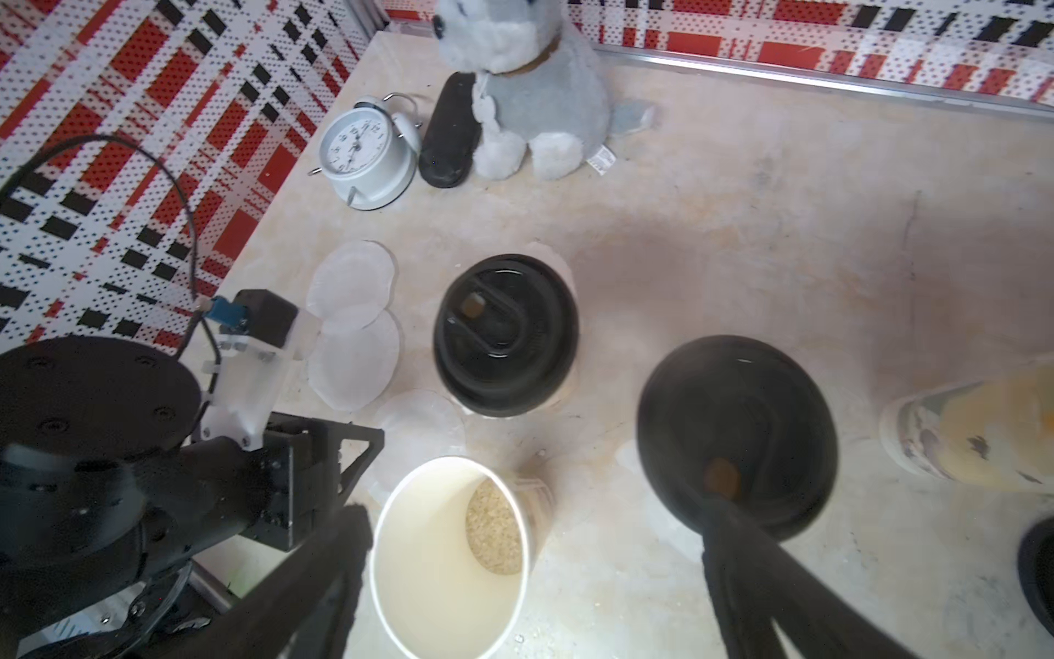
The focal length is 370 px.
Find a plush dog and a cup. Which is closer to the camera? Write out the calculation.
Plush dog: at (539, 94), depth ≈ 36.5 cm
Cup: at (448, 607), depth ≈ 22.2 cm
Depths: 22.2 < 36.5
Closer: cup
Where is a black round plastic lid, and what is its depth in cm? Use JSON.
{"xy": [733, 413], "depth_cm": 16.9}
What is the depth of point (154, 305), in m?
0.49
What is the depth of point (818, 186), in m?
0.39
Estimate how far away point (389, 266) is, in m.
0.45
